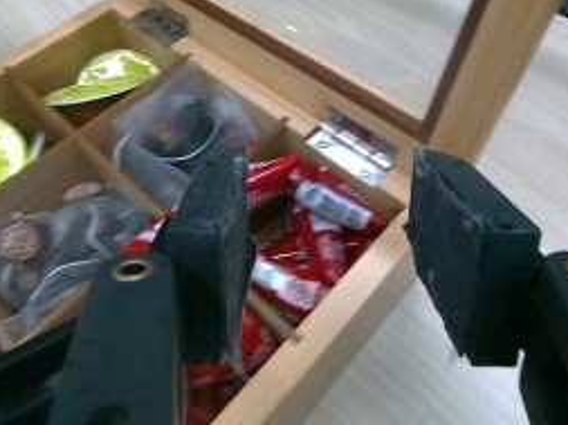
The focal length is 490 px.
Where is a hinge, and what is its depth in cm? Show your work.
Pixel: (344, 140)
Edge pixels: (320, 124), (387, 169)
Size in pixels = √((387 - 320)² + (169 - 124)²) = 81 px
Physical size ≈ 3.7 cm
Distance from the camera = focal length · physical size / size in pixels = 490 · 3.7 / 81 = 22.4 cm
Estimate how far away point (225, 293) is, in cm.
7.3
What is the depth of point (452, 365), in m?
0.227
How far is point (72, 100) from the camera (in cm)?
23.6
